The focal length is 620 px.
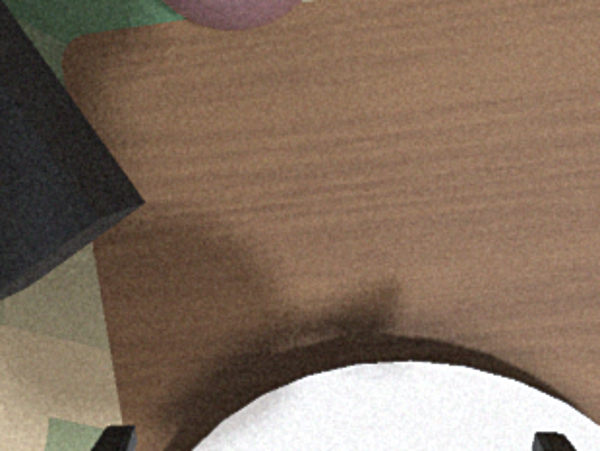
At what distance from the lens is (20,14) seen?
231 mm

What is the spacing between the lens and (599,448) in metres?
0.214

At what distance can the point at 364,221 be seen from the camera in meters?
0.229

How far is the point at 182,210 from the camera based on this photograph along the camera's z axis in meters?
0.235

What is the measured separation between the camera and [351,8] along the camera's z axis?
0.715 feet

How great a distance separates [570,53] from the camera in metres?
0.213

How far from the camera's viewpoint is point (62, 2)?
228mm

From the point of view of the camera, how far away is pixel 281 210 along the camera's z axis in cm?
23.1
